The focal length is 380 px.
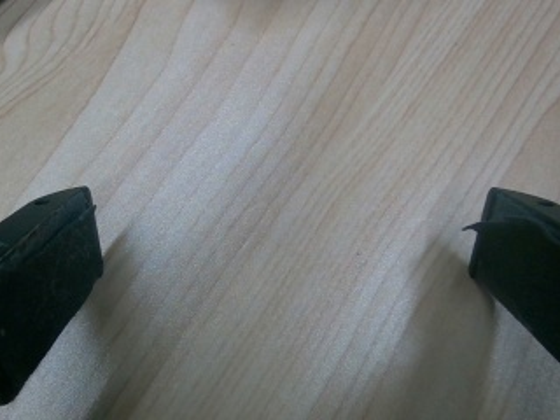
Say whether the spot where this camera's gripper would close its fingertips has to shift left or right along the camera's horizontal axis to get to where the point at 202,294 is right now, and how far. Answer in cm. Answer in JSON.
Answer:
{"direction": "left", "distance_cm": 2.3}

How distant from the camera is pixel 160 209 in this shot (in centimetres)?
10.0

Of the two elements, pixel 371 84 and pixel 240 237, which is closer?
pixel 240 237

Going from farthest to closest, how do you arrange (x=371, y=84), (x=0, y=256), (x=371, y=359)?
(x=371, y=84)
(x=371, y=359)
(x=0, y=256)

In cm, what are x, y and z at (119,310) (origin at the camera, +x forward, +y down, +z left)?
(8.9, 2.4, 3.9)

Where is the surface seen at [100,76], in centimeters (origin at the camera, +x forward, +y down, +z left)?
(11.6, -4.2, 5.6)

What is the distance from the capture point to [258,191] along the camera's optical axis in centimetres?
10.3

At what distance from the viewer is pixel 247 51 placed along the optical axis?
0.401 ft

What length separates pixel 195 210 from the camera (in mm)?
100

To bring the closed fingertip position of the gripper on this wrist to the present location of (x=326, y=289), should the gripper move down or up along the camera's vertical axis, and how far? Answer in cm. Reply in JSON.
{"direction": "down", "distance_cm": 1.8}

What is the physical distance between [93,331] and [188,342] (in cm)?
2.3

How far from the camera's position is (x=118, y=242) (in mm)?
96

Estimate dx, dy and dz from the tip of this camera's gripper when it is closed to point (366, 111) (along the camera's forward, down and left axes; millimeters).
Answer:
(4, -32, -22)

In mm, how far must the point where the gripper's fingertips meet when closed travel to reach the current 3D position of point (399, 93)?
51

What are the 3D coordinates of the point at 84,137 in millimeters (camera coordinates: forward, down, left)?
(107, -21, 57)

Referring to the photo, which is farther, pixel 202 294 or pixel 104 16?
pixel 104 16

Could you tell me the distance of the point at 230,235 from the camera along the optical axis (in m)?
0.10

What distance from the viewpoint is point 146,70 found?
0.385ft

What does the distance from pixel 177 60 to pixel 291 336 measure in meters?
0.09

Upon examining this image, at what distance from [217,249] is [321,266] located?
27 millimetres

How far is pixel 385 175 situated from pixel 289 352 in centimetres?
5.4

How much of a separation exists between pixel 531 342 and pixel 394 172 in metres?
0.05

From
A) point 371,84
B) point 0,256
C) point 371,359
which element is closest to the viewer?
point 0,256

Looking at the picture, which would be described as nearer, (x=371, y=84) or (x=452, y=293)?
(x=452, y=293)

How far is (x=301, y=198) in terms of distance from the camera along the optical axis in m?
0.10

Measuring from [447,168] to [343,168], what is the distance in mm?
29

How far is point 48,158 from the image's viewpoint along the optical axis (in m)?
0.10
